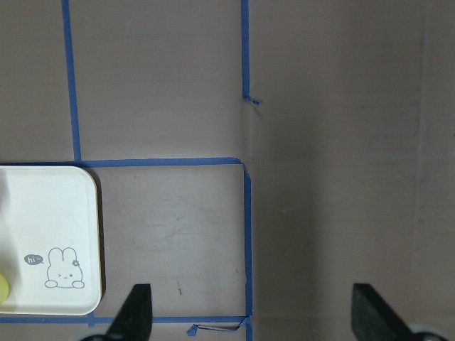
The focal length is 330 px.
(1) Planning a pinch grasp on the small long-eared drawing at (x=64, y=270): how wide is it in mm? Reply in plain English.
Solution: My estimate is 47 mm.
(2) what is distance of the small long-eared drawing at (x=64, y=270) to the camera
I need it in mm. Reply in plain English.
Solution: 487 mm.
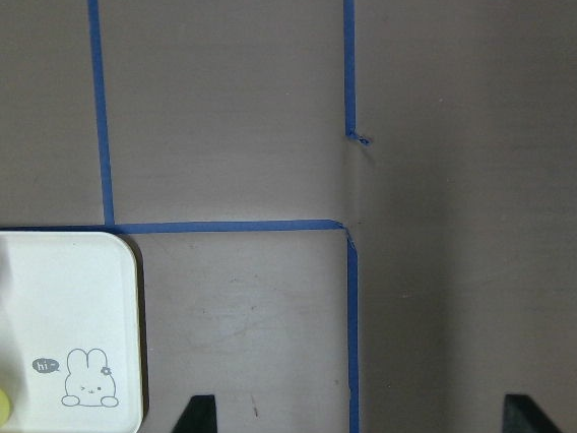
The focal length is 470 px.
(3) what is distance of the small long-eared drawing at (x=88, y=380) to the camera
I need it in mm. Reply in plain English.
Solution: 485 mm.
